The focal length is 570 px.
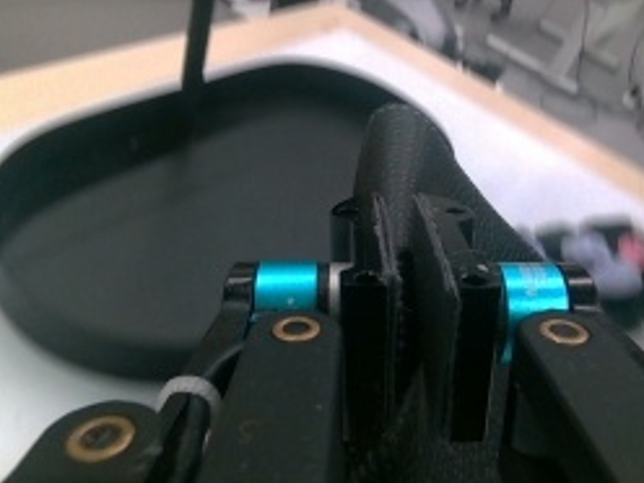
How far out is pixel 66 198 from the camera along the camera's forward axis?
0.284 m

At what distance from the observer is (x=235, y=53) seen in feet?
1.523

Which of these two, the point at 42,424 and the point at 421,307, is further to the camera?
the point at 42,424

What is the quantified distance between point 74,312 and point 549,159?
1.300 ft

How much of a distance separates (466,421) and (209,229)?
0.233 metres

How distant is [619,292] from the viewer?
0.977ft

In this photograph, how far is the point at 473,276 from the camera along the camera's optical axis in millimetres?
79

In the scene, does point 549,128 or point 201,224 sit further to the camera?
point 549,128

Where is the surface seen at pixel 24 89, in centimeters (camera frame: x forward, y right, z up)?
(37.5, -19.3, 9.9)

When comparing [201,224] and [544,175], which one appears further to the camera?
[544,175]

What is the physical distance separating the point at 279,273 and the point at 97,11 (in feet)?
6.533

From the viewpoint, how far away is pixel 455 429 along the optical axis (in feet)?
0.269

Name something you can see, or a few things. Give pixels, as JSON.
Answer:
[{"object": "tray", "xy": [19, 279]}]

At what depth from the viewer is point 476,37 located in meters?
2.568

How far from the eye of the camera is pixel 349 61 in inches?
20.12

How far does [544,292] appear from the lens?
0.078 metres

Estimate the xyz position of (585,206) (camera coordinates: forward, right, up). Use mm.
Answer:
(436, 209, 28)

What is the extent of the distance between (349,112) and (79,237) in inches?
8.99
